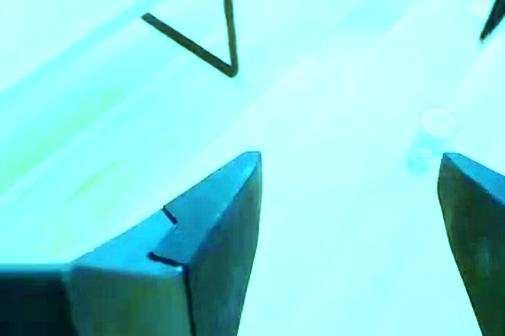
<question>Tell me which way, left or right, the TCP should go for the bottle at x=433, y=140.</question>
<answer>right</answer>
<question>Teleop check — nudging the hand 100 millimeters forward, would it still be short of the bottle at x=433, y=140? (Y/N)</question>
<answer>Y.</answer>
